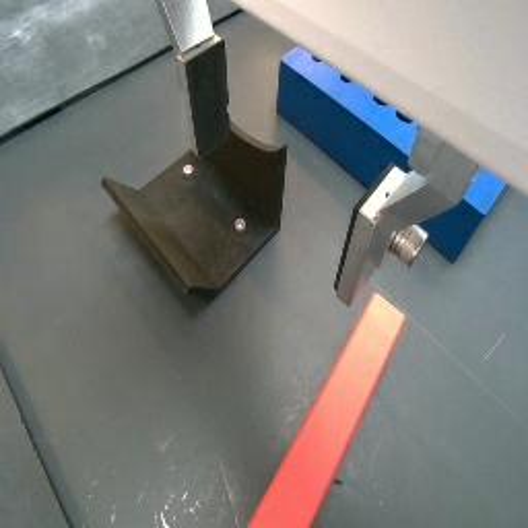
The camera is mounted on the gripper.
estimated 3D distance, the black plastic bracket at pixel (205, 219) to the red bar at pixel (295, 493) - 19.0 cm
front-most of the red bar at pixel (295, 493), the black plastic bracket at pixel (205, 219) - the red bar
